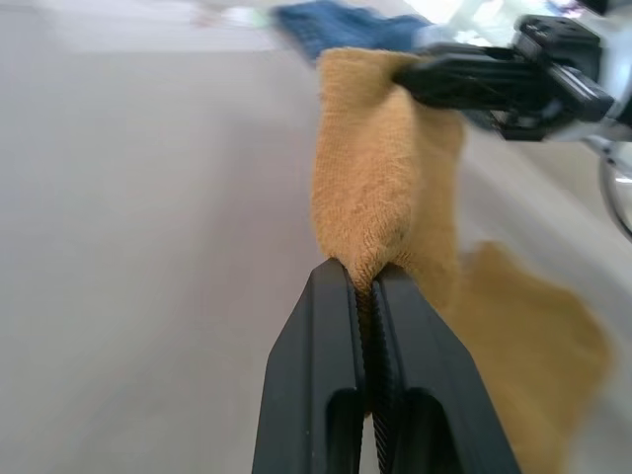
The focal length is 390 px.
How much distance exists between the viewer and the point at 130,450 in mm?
97

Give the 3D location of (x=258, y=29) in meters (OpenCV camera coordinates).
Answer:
(-0.050, -0.182, 0.331)

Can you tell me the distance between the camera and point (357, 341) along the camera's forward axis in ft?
0.217

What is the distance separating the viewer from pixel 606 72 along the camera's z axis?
19.5cm

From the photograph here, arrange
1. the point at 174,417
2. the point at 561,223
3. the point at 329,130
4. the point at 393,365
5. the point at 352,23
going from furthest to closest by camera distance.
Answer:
the point at 352,23 > the point at 561,223 > the point at 329,130 > the point at 174,417 > the point at 393,365

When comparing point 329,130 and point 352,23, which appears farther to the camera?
point 352,23

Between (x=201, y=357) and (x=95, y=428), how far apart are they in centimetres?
3.3

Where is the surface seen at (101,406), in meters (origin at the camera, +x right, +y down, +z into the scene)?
(-0.056, 0.043, 0.101)

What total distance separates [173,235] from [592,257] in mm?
339

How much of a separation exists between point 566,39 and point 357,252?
0.180 m

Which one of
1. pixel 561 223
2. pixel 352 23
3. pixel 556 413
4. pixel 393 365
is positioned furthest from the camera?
pixel 352 23

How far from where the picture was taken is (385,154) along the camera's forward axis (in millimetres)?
112

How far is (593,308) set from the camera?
0.265 m

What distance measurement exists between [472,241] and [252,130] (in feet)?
0.510

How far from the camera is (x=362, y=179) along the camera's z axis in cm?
11.0

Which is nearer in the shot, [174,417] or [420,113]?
[174,417]

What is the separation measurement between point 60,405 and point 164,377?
0.026 metres

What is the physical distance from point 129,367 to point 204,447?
0.031 meters

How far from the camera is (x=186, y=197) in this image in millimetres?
165

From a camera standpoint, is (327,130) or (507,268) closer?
(327,130)

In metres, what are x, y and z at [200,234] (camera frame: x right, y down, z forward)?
(-0.046, -0.002, 0.155)

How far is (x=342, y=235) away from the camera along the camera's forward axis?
3.87 inches

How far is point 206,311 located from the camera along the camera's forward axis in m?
0.133
